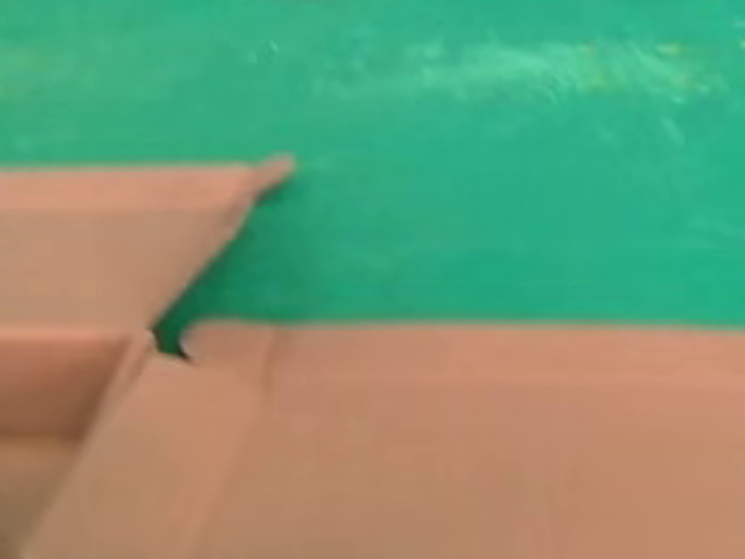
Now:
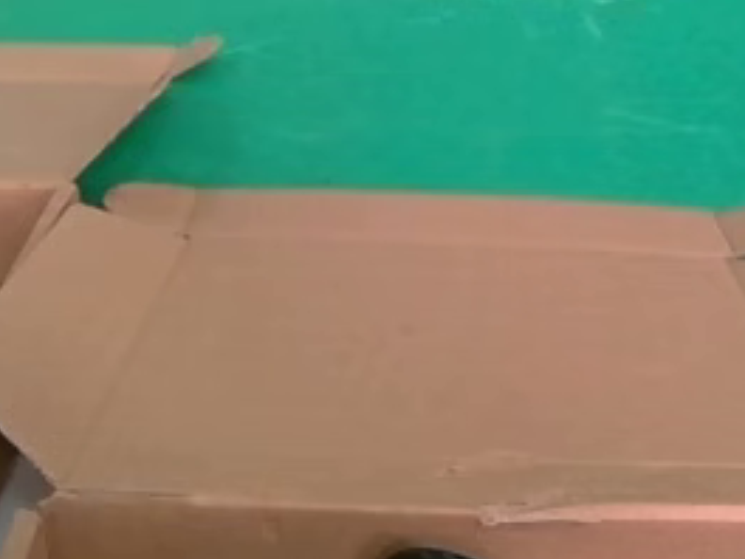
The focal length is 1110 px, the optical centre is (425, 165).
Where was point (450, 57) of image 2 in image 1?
[527, 168]
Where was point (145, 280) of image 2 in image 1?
[226, 440]
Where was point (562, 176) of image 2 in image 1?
[652, 299]
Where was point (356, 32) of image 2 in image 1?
[430, 143]
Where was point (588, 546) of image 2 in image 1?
out of view
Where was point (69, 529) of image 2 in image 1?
out of view
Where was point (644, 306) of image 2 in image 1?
out of view
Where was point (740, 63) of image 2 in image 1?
out of view
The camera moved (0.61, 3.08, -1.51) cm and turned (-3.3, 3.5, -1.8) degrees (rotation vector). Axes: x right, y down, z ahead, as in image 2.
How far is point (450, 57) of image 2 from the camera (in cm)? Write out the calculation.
In image 1: (527, 168)
Lens distortion: small
Without the rotation = (527, 168) rotated by (3.3, -3.5, 1.8) degrees = (460, 106)
Parallax in y = 106 − 57 = 49 px
Pixels from centre = 106 − 165 = -59 px
Depth = (focal length × move down − pixels from centre × move ahead) ÷ parallax = (1110 × 3.08 − (-59) × (-1.51)) ÷ 49 = (3418.8 − 89.09) ÷ 49 = 3329.71 ÷ 49 = 68.0 cm
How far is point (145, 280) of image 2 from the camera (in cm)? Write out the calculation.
In image 1: (226, 440)
Lens distortion: small
Without the rotation = (226, 440) rotated by (3.3, -3.5, 1.8) degrees = (150, 369)
Parallax in y = 369 − 280 = 89 px
Pixels from centre = 369 − 165 = 204 px
Depth = (focal length × move down − pixels from centre × move ahead) ÷ parallax = (1110 × 3.08 − 204 × (-1.51)) ÷ 89 = (3418.8 − (-308.04)) ÷ 89 = 3726.84 ÷ 89 = 41.9 cm
